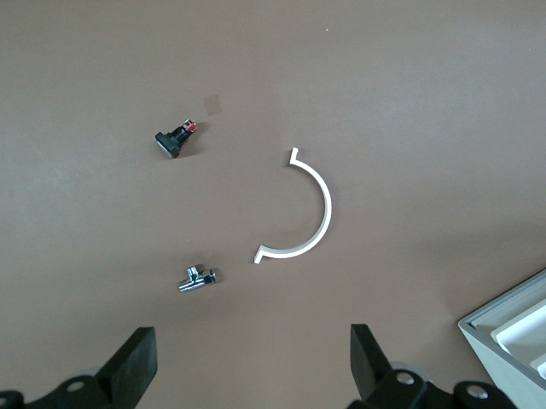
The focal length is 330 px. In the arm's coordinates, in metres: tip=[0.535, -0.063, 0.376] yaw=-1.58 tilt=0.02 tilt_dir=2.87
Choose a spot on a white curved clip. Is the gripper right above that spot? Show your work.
White curved clip: pixel (264, 250)
Going straight down, the gripper lands at: (270, 221)
Offset right in the image ≈ -0.011 m
Offset up in the image ≈ -0.045 m
Image right, in the arm's axes = (cos(yaw), sin(yaw)) = (cos(-1.58), sin(-1.58)) = (-0.009, -1.000)
Image up, in the arm's axes = (-sin(yaw), cos(yaw)) = (1.000, -0.009)
Move = offset right · image right + offset up · image up = -0.011 · (-0.009, -1.000) + (-0.045) · (1.000, -0.009) = (-0.045, 0.011) m
Target = tip + move = (0.535, -0.063) + (-0.045, 0.011) = (0.490, -0.052) m
Length of the move = √((-0.045)² + 0.011²) = 0.046 m
Lined up (within 0.02 m)? 0.046 ≥ 0.02, so no
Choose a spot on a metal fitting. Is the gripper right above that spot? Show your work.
Metal fitting: pixel (198, 280)
Going straight down, the gripper lands at: (270, 221)
Offset right in the image ≈ -0.120 m
Offset up in the image ≈ -0.093 m
Image right, in the arm's axes = (cos(yaw), sin(yaw)) = (cos(-1.58), sin(-1.58)) = (-0.009, -1.000)
Image up, in the arm's axes = (-sin(yaw), cos(yaw)) = (1.000, -0.009)
Move = offset right · image right + offset up · image up = -0.120 · (-0.009, -1.000) + (-0.093) · (1.000, -0.009) = (-0.092, 0.121) m
Target = tip + move = (0.535, -0.063) + (-0.092, 0.121) = (0.443, 0.058) m
Length of the move = √((-0.092)² + 0.121²) = 0.152 m
Lined up (within 0.02 m)? 0.152 ≥ 0.02, so no
